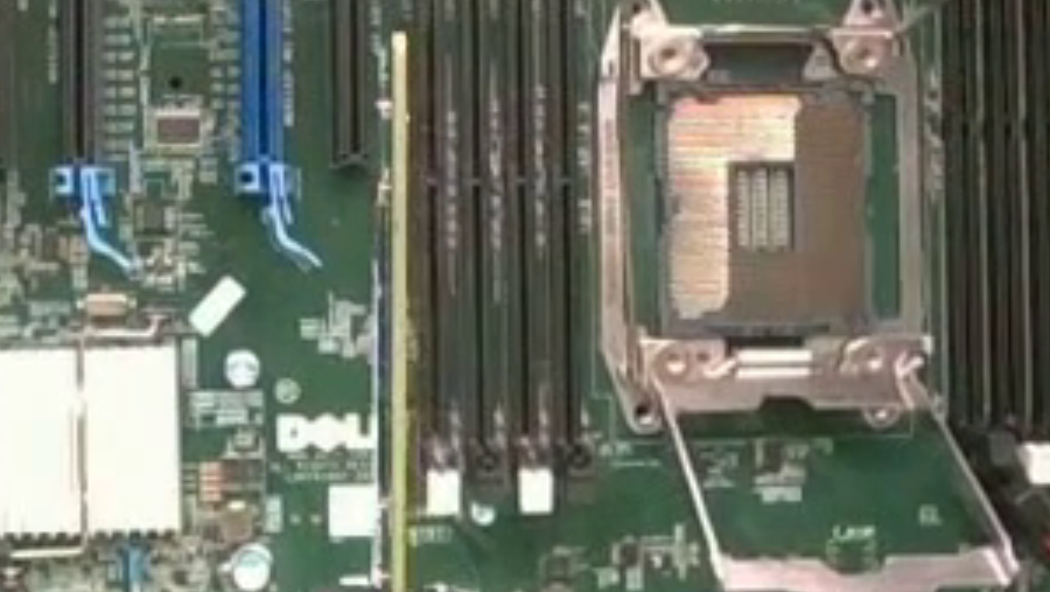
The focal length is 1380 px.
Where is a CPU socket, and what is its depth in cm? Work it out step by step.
Location: (761, 215)
Edges: (757, 26), (768, 401)
Apparent size = √((768 - 757)² + (401 - 26)²) = 375 px
Real size ≈ 8.6 cm
Depth = focal length × real size / apparent size = 1380 × 8.6 / 375 = 31.6 cm
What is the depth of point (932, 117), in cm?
32.5
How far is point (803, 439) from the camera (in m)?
0.322
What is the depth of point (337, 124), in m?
0.315
